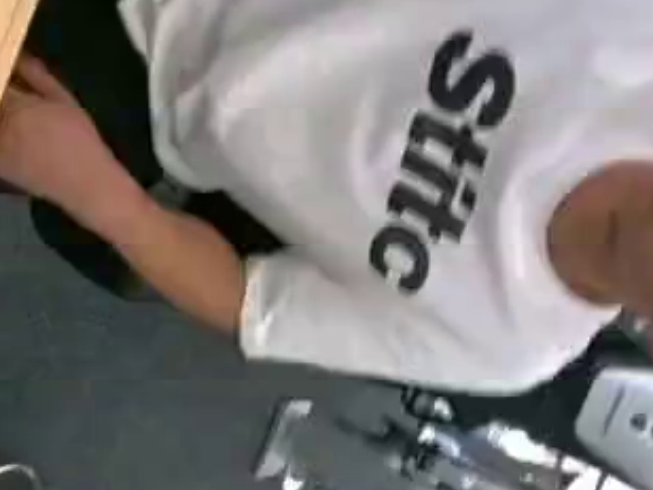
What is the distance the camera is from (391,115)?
703mm

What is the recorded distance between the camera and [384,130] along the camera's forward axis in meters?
0.705

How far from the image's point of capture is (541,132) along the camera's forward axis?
2.234 ft

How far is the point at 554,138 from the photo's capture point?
26.72 inches
